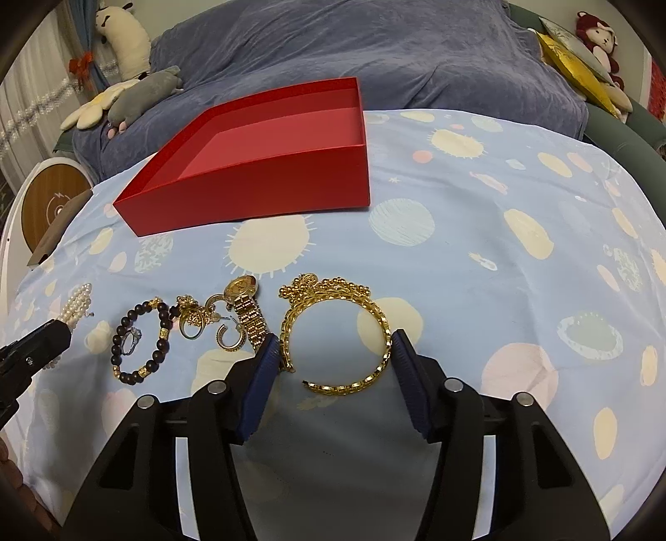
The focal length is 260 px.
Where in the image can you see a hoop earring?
(229, 338)

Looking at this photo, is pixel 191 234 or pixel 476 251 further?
pixel 191 234

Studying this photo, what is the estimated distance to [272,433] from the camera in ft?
0.333

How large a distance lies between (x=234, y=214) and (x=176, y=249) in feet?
0.203

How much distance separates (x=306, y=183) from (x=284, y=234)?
1.58 inches

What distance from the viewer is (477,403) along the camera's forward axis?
6.4 cm

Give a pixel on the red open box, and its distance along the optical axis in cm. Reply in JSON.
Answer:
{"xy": [258, 187], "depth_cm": 17.0}

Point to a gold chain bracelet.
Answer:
[376, 311]

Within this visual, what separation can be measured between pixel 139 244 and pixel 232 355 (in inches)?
6.92

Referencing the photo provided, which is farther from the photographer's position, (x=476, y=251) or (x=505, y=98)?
(x=505, y=98)

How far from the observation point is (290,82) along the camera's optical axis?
619 mm

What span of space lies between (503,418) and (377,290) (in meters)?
0.097

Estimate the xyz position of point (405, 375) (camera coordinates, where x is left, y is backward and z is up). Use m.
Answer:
(-0.030, -0.097, -0.043)

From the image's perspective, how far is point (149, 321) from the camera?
15.0 centimetres

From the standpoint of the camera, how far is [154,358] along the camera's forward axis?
0.127 meters

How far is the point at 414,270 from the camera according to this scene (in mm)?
150

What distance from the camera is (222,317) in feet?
0.474

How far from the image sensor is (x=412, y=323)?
13.0cm

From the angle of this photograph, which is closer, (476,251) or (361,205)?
(476,251)

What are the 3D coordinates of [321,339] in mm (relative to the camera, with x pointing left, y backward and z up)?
(6, -131, -36)

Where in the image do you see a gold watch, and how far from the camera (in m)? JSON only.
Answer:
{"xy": [241, 289], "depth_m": 0.147}

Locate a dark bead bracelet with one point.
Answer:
[162, 345]
